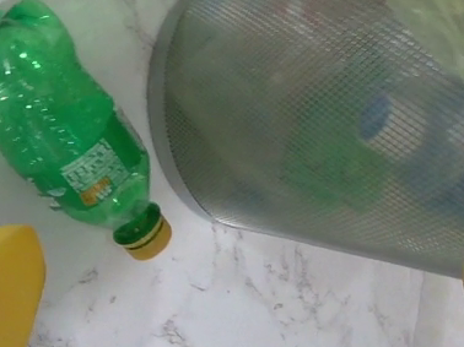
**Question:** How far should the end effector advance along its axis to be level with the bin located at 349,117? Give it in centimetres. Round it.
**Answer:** Roughly 14 centimetres ahead of the tips.

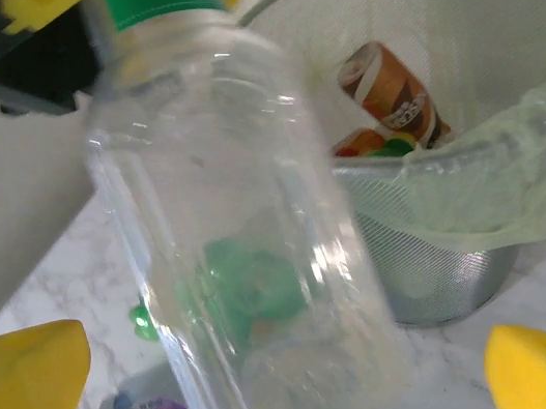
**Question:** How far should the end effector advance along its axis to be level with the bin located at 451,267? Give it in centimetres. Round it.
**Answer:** Roughly 18 centimetres ahead of the tips.

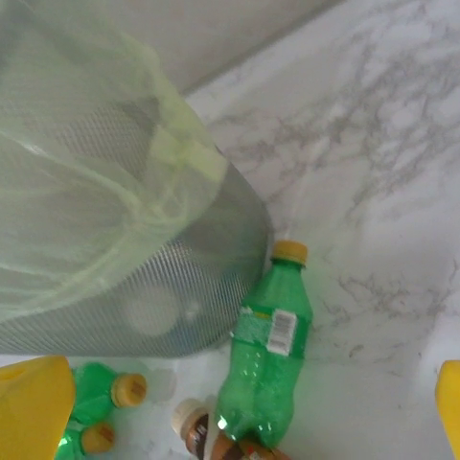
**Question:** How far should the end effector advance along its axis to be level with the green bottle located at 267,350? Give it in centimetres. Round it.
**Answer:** Roughly 15 centimetres ahead of the tips.

